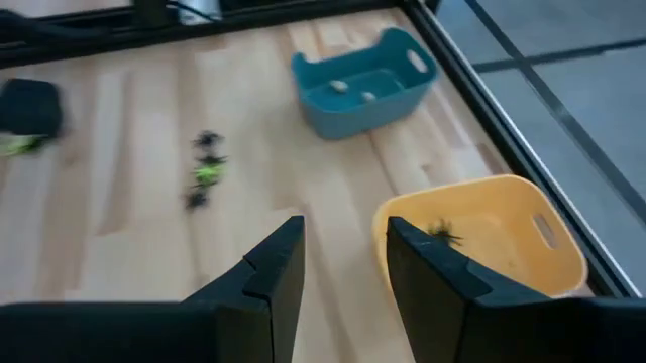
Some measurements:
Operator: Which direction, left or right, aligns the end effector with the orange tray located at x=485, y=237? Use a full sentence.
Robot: The orange tray located at x=485, y=237 is positioned to the gripper's right.
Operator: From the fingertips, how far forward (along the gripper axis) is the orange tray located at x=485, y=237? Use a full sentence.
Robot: Looking down the gripper's axis, the fingertips are behind the orange tray located at x=485, y=237 by 18.1 cm.
